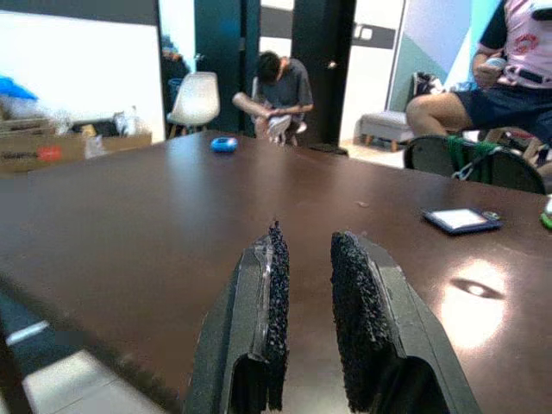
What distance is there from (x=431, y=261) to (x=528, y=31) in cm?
126.7

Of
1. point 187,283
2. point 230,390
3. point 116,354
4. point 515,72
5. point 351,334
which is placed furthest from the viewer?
point 515,72

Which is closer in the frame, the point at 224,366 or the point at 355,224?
the point at 224,366

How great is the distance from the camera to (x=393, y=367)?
67 mm

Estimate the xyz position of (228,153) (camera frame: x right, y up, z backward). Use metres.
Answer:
(-0.126, 0.131, -0.942)

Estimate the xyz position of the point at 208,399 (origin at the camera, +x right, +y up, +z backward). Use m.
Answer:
(-0.012, -0.035, -0.061)

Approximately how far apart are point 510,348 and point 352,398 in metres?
0.27

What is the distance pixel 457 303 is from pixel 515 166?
72.5 cm

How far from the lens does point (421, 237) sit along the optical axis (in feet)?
1.53

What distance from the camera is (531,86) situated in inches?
49.32

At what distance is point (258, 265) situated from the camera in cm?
8.7

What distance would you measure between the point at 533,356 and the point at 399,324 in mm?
280

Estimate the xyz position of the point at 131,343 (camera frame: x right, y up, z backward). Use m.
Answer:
(-0.113, -0.111, -0.273)

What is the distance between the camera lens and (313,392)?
21.5cm

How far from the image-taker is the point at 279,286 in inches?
3.26

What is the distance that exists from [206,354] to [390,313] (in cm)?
3.9

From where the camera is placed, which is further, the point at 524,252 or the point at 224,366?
the point at 524,252

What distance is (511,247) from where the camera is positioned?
0.45m

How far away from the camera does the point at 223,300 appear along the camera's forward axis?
81mm

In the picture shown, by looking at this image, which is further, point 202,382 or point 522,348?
point 522,348

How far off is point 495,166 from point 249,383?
1.04 m

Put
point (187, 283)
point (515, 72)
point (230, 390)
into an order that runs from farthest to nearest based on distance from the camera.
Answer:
1. point (515, 72)
2. point (187, 283)
3. point (230, 390)

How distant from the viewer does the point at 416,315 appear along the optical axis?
74 mm
